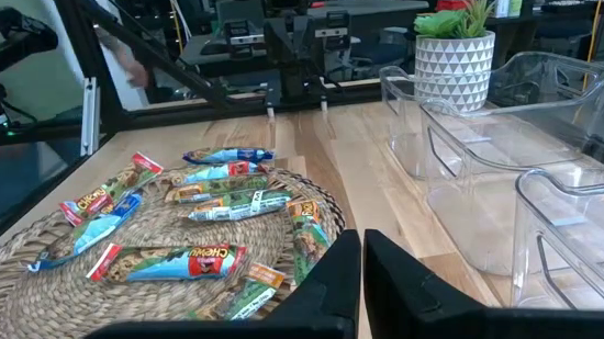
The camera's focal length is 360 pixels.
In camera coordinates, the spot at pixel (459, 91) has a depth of 601 millimeters.
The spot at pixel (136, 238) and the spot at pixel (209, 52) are 820 millimeters apart.
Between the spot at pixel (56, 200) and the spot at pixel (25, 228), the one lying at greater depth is the spot at pixel (56, 200).
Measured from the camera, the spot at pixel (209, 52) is 1082 millimeters away.
